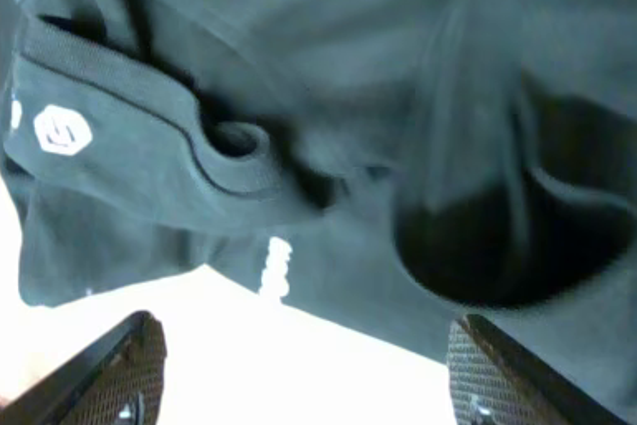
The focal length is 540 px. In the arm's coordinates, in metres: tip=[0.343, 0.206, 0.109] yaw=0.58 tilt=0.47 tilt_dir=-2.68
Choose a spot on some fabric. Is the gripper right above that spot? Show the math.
Fabric: at (459, 65)
Spot straight below the gripper: (424, 176)
Offset right in the picture: about 0.004 m
Offset up in the picture: about 0.032 m
Picture right, in the arm's axes = (cos(yaw), sin(yaw)) = (cos(0.58), sin(0.58)) = (0.836, 0.548)
Picture up, in the arm's axes = (-sin(yaw), cos(yaw)) = (-0.548, 0.836)
Move = offset right * picture right + offset up * picture up = 0.004 * (0.836, 0.548) + 0.032 * (-0.548, 0.836) = (-0.014, 0.029) m
Target = tip + move = (0.343, 0.206) + (-0.014, 0.029) = (0.329, 0.235) m
Distance to move = sqrt((-0.014)^2 + 0.029^2) = 0.032 m
Lined up (within 0.02 m)? 0.032 >= 0.02, so no
